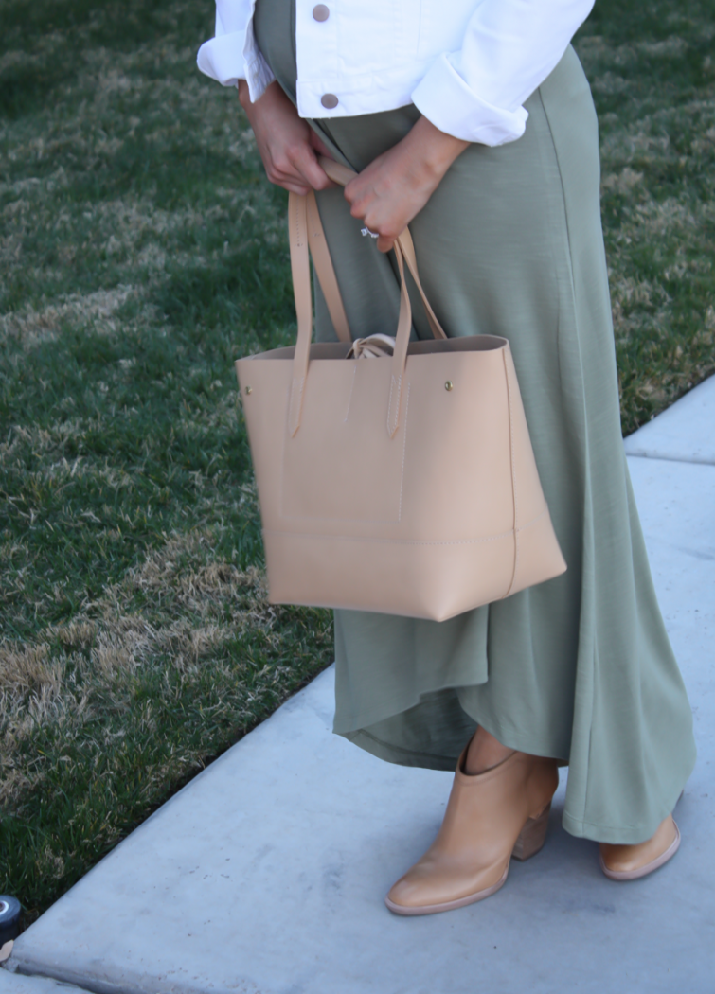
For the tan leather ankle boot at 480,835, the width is 0.3 feet.
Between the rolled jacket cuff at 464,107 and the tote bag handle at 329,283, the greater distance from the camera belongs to the tote bag handle.
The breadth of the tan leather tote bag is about 1.0 feet.
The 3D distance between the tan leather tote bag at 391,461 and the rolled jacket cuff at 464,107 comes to 1.2 feet.
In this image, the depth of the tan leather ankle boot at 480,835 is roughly 6.1 feet.
